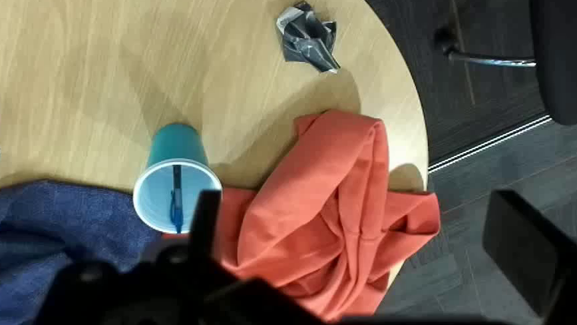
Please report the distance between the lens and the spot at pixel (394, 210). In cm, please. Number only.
73.2

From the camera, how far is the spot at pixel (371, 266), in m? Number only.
0.722

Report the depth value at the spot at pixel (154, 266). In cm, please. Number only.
11.2

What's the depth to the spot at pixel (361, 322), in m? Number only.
0.097

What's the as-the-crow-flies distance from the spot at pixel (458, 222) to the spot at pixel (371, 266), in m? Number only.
1.314

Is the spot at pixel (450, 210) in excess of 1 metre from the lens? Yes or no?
yes

